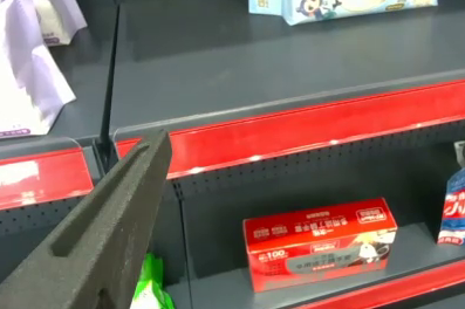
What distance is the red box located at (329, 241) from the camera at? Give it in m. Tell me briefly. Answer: It's roughly 0.596 m from the lens.
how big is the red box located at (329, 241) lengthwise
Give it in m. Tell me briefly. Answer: It's 0.238 m long.
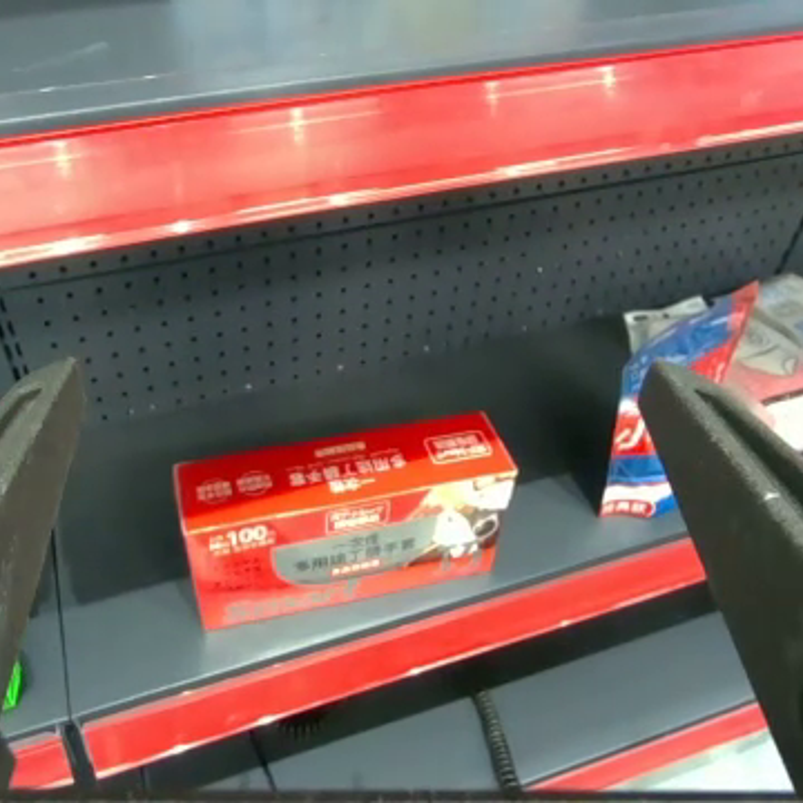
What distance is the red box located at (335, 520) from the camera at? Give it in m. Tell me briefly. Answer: It's roughly 0.508 m from the lens.
